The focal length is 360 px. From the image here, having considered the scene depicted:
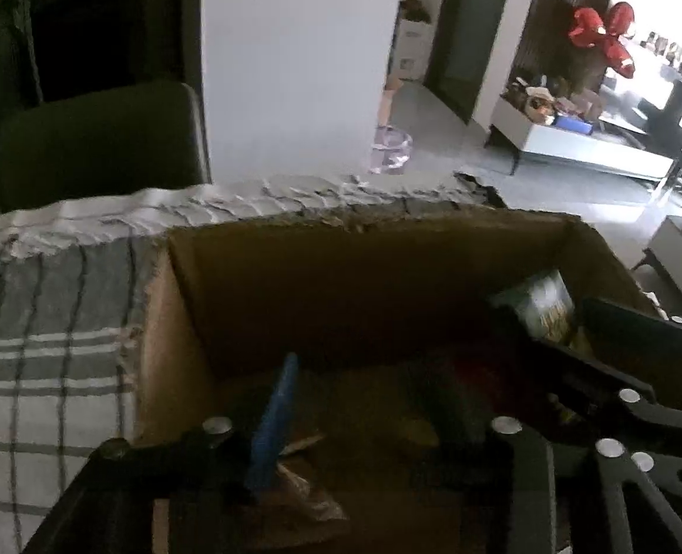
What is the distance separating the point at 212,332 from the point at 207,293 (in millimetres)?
33

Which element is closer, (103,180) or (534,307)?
(534,307)

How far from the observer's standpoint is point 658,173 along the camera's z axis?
2184 millimetres

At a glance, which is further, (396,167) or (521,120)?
(521,120)

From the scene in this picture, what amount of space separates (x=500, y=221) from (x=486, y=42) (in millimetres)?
2692

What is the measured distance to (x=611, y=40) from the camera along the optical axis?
1411mm

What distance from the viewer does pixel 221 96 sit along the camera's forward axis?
1.01m

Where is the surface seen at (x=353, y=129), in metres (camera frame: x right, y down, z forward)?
(0.040, -0.528, 1.220)

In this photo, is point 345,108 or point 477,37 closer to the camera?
point 345,108

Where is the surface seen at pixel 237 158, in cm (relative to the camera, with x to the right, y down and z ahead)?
(-37.4, -41.8, 120.2)

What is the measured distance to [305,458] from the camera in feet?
0.66

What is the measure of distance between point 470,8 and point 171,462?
10.369ft

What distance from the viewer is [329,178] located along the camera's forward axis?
44.2cm

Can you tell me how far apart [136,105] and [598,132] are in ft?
8.67

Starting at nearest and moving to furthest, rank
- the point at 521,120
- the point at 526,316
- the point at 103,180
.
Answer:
the point at 526,316 → the point at 103,180 → the point at 521,120

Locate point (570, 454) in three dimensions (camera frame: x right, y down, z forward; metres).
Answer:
(0.055, 0.044, 0.066)

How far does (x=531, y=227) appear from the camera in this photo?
0.583 ft

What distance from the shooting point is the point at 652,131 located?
213.6cm

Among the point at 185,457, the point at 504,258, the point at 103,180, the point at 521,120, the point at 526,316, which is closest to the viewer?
the point at 185,457

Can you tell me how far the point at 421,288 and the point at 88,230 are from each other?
371mm

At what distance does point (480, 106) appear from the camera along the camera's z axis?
220.1 cm

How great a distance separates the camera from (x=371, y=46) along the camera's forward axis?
0.98m
